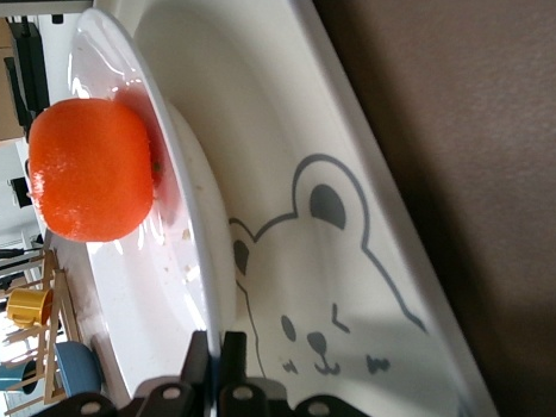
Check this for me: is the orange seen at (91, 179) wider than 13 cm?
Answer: no
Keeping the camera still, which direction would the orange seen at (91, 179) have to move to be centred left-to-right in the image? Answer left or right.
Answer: right
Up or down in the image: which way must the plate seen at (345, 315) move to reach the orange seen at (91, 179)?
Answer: up
